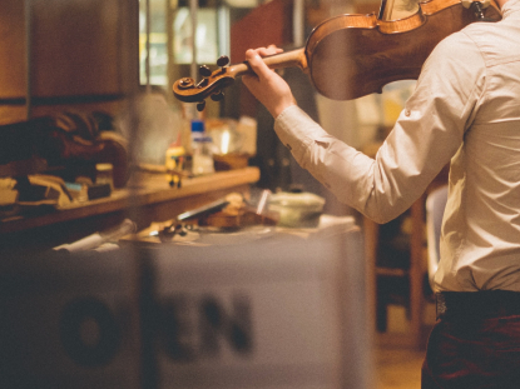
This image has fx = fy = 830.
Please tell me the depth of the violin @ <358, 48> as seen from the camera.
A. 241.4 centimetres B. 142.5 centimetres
B. 142.5 centimetres

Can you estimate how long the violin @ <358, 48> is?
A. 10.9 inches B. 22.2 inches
B. 22.2 inches

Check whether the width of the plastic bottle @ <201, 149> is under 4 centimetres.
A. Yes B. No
B. No

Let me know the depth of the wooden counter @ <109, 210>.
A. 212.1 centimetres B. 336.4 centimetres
A. 212.1 centimetres

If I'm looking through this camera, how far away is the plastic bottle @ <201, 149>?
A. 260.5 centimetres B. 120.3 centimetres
A. 260.5 centimetres

